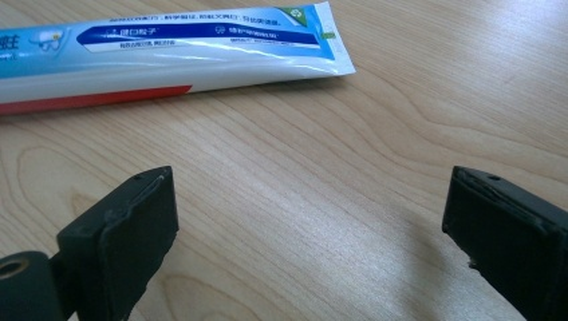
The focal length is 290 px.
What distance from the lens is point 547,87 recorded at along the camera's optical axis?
0.458ft

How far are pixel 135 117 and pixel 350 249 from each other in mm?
119

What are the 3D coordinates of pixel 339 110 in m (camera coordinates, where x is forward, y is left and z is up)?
(0.140, -0.027, 0.024)

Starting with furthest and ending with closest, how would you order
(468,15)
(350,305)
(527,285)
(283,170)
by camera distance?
(468,15)
(283,170)
(350,305)
(527,285)

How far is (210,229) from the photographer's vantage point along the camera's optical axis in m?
0.114

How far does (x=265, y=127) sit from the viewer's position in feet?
0.450

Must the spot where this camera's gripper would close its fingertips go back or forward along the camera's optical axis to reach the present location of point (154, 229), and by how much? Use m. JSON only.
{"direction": "back", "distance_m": 0.037}

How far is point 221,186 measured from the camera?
0.123m

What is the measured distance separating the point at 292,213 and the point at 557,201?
10.3cm

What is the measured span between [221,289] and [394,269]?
6.2cm

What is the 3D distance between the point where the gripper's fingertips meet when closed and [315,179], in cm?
1.1

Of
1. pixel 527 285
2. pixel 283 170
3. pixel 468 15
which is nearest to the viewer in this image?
pixel 527 285

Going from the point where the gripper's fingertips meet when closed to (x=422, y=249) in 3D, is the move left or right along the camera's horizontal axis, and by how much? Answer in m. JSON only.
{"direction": "right", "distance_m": 0.042}

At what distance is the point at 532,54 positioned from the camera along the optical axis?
5.95 inches

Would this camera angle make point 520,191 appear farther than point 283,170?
No

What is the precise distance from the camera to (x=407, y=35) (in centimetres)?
16.4

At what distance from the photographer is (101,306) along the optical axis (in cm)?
5.8

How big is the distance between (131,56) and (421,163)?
0.442 ft

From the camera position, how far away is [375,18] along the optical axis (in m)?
0.173

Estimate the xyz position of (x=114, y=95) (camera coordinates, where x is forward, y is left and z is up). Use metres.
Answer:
(0.138, 0.080, 0.031)

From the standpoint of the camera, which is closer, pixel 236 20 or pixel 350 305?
pixel 350 305

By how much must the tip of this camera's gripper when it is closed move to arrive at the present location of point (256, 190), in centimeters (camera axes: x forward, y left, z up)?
(0.9, 2.0, -0.6)

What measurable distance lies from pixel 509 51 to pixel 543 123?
0.048 meters

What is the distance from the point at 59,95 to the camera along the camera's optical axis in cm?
13.4

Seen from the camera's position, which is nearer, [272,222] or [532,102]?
[272,222]

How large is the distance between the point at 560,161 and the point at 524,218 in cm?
8.7

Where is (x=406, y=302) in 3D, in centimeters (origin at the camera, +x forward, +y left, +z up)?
(9.8, -4.2, -4.8)
